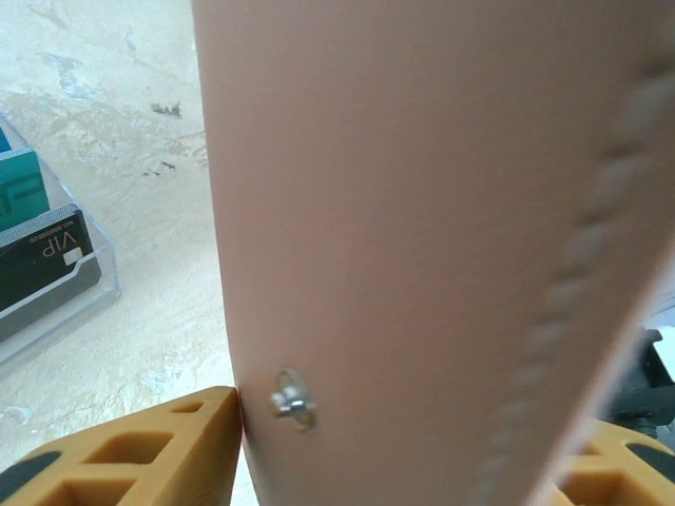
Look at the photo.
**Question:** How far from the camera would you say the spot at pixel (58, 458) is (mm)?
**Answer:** I'd estimate 63 millimetres.

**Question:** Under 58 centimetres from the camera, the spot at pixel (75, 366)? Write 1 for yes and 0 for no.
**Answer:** 1

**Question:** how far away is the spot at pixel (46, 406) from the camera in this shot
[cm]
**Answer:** Roughly 22.9 centimetres.

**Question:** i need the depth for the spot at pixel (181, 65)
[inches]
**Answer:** I'd say 18.0 inches.

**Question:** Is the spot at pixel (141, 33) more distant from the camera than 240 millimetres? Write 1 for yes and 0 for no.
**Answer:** 1

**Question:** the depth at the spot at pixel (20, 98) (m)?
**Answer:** That's 0.325 metres.

